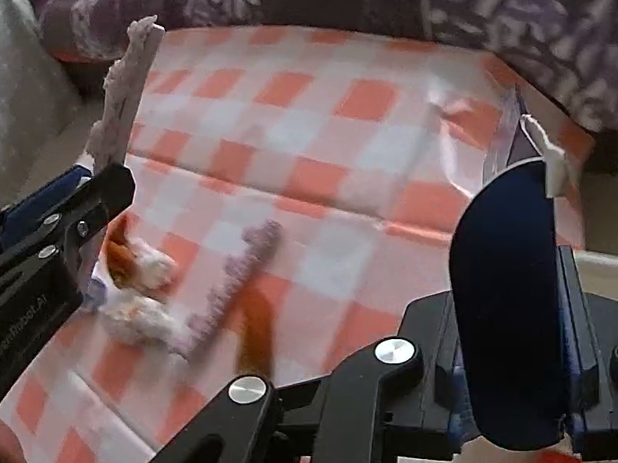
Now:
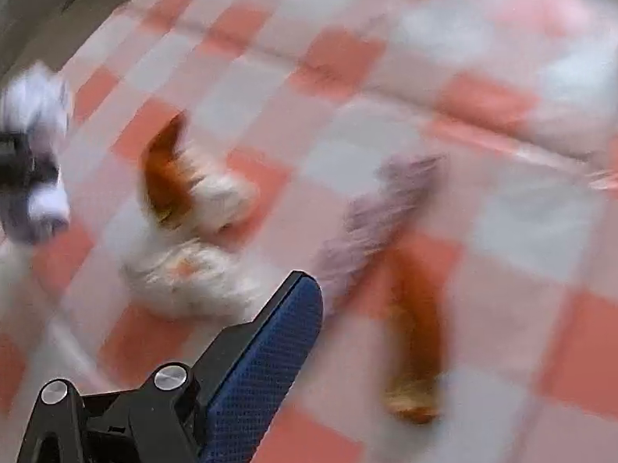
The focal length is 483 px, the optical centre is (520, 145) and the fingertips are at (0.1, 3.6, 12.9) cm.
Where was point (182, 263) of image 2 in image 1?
[132, 309]
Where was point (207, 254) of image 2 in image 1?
[146, 302]
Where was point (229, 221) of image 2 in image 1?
[163, 282]
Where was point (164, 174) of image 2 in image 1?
[118, 252]
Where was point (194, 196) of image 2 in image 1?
[138, 266]
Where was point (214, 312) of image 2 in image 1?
[152, 336]
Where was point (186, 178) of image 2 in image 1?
[132, 255]
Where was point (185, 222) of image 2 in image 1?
[134, 284]
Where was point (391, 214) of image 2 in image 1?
[246, 265]
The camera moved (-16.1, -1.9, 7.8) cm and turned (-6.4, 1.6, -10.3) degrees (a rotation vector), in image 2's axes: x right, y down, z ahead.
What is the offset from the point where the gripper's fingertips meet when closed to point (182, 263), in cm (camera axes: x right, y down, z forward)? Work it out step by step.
Same point in image 1: (132, 309)
Lens distortion: too large to triangulate
Estimated depth ≈ 19.2 cm
Right of the camera ≈ -16.9 cm
Down from the camera ≈ 5.9 cm
Offset = (right, down, depth) - fingertips = (-16.9, 5.9, 19.2) - (0.1, 3.6, 12.9) = (-17.0, 2.3, 6.3) cm
Is that point where the fingertips would close? no
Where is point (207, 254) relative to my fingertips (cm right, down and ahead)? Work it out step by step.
Same point in image 1: (146, 302)
Lens distortion: too large to triangulate
Estimated depth ≈ 20.1 cm
Right of the camera ≈ -15.7 cm
Down from the camera ≈ 5.5 cm
Offset = (right, down, depth) - fingertips = (-15.7, 5.5, 20.1) - (0.1, 3.6, 12.9) = (-15.8, 1.9, 7.2) cm
Is that point where the fingertips would close? no
